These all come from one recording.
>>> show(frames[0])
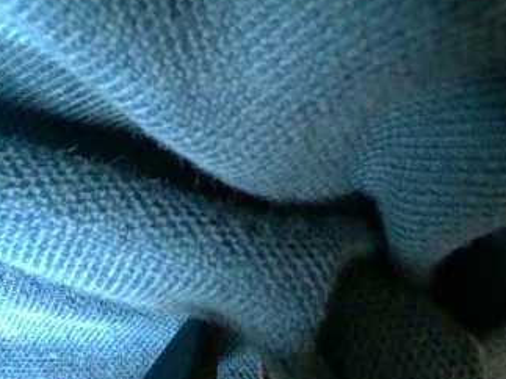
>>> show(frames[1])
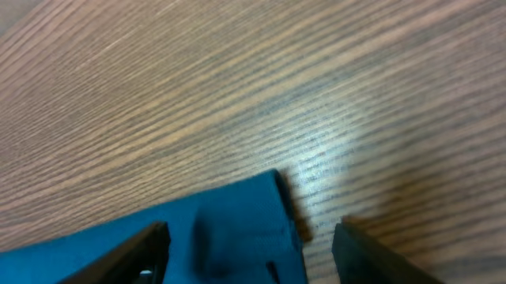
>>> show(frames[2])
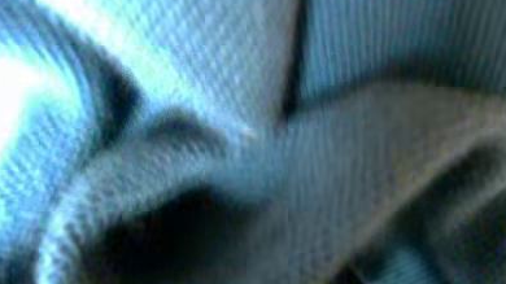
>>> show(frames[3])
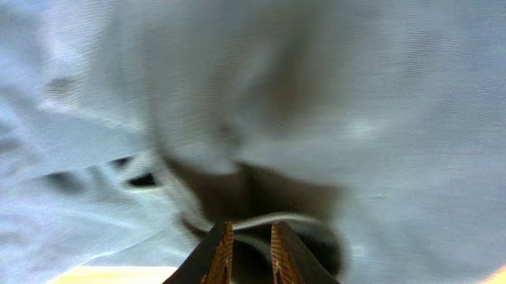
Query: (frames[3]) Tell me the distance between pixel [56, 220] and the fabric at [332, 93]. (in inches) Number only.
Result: 9
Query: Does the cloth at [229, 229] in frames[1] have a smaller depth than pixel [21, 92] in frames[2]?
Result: no
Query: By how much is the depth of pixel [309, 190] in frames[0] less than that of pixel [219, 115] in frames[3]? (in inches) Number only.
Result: 2
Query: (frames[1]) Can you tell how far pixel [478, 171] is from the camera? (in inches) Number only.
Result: 4
